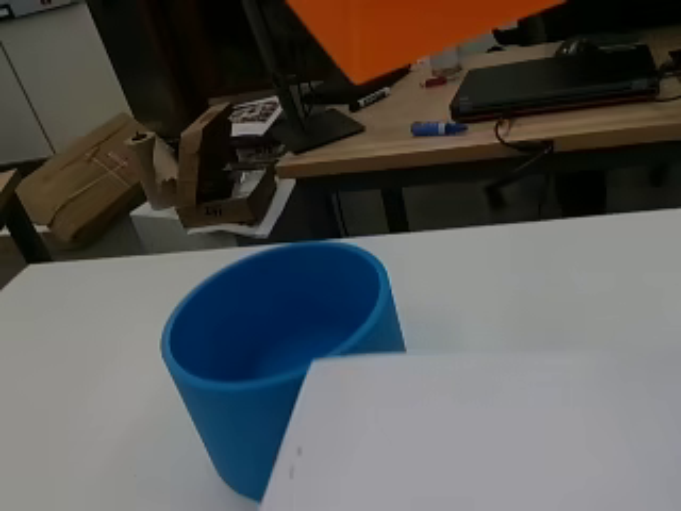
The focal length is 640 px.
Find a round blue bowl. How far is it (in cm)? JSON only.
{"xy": [290, 305], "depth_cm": 54.0}
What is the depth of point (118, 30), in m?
1.688
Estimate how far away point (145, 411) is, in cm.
54.8
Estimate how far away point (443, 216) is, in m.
2.484
